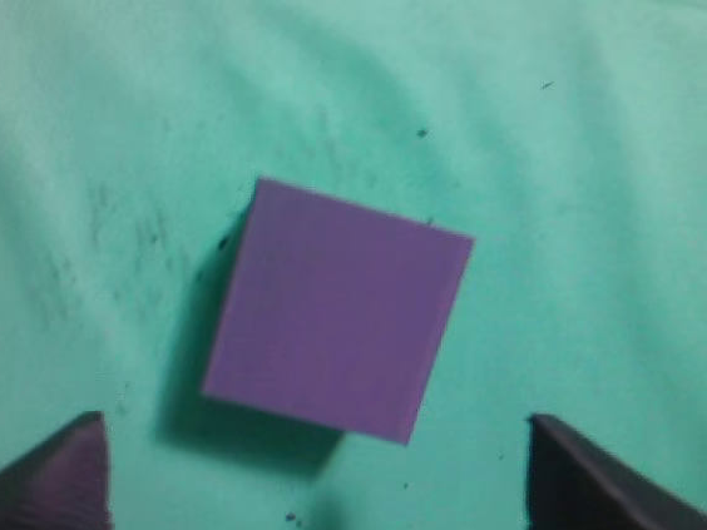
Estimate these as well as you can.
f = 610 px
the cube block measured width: 2 inches
